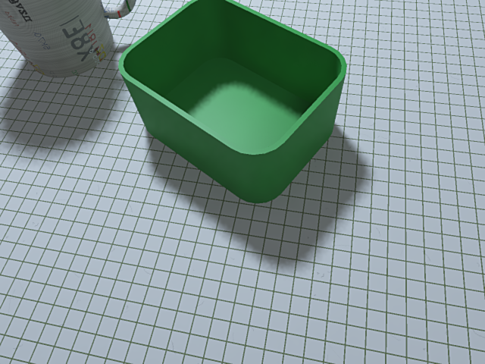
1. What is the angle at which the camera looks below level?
60 deg
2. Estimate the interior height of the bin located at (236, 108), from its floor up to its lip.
6 centimetres
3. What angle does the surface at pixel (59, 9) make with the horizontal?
86 deg
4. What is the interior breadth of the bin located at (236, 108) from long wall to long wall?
10 centimetres
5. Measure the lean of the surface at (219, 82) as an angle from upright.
90 deg
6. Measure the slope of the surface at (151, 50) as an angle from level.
90 deg
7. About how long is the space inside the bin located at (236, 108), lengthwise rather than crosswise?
13 centimetres
